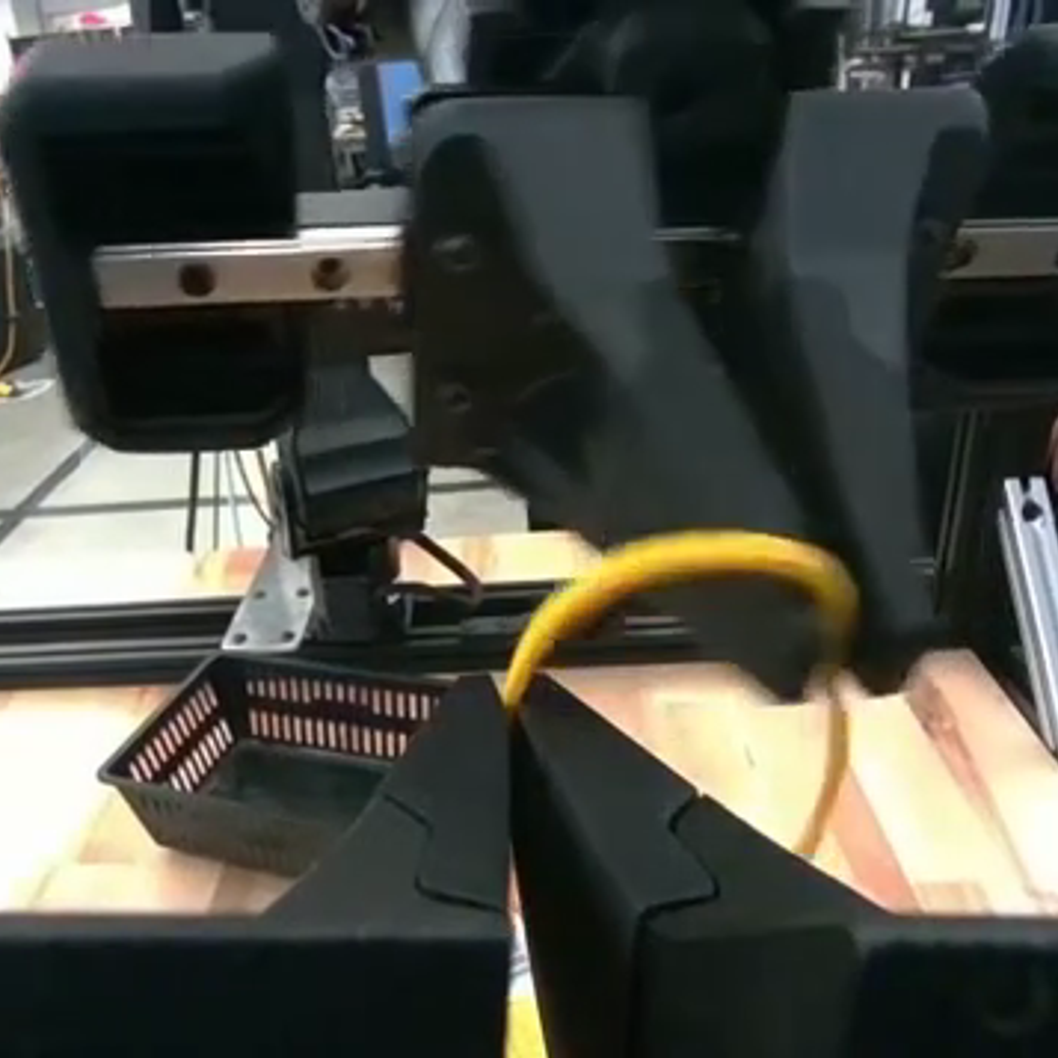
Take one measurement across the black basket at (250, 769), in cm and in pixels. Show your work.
Real span ≈ 12.1 cm
Opposite edges: (175, 847), (351, 671)
Span in pixels = √((351 − 175)² + (847 − 671)²) = 249 px
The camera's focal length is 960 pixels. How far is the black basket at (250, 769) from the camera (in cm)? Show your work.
Depth = focal length × real span / span in pixels = 960 × 12.1 / 249 = 46.7 cm
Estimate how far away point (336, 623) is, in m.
0.57
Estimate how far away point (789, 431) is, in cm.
11.6
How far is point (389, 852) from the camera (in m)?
0.07
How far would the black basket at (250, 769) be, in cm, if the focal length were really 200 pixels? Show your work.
Depth = focal length × real span / span in pixels = 200 × 12.1 / 249 = 9.7 cm
